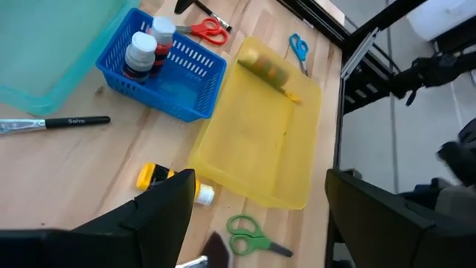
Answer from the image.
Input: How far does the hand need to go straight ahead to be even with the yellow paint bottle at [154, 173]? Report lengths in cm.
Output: 17.1
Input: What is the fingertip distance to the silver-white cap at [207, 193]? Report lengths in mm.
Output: 230
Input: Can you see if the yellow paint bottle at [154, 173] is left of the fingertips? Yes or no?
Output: Yes.
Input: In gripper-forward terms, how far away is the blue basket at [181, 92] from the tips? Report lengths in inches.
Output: 11.5
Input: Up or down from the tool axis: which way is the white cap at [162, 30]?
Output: up
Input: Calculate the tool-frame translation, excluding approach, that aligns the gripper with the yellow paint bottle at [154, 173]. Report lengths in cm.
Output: 11.9 left / 9.2 down
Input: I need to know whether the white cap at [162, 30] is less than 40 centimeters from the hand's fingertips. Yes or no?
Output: Yes.
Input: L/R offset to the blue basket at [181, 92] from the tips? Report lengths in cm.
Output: 10.6 left
